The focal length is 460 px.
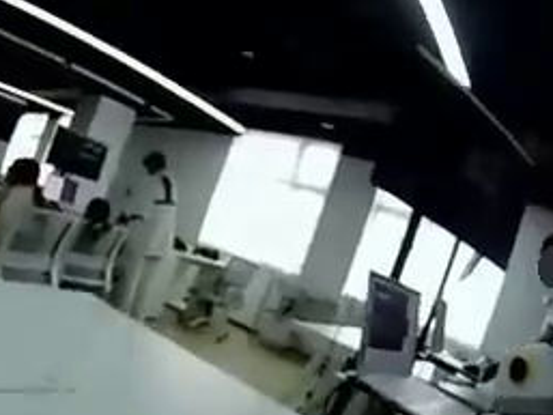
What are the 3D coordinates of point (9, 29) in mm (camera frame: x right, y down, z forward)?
(-3183, -2423, 4734)

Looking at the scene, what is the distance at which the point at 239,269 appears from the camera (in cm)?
524.2

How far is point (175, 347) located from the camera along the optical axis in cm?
109.4

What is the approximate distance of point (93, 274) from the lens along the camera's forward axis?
10.777ft

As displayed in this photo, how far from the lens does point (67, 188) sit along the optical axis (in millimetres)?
3782

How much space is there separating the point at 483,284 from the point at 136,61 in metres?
4.407

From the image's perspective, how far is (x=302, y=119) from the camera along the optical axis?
19.292 feet

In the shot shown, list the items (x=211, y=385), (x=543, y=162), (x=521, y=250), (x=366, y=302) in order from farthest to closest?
(x=521, y=250) > (x=543, y=162) > (x=366, y=302) > (x=211, y=385)

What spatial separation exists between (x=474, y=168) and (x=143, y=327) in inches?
38.43

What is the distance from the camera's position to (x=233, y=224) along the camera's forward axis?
611.0 centimetres

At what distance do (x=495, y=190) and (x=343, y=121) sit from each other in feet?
13.370

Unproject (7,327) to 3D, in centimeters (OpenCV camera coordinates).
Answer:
(-52.5, 22.3, 75.9)

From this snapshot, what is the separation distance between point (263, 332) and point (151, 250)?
2.013m

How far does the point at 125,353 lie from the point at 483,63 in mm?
3138

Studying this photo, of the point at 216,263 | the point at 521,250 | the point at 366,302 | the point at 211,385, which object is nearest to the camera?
the point at 211,385

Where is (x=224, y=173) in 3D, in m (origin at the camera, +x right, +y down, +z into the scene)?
(-0.722, -0.494, 6.453)

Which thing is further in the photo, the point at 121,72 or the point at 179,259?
the point at 121,72

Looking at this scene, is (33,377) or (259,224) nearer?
(33,377)

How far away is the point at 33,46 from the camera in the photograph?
5.178 m

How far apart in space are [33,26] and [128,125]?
2671 mm

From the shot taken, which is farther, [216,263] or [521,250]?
[216,263]

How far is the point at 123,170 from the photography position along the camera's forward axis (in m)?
7.176

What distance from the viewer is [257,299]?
5.412 meters
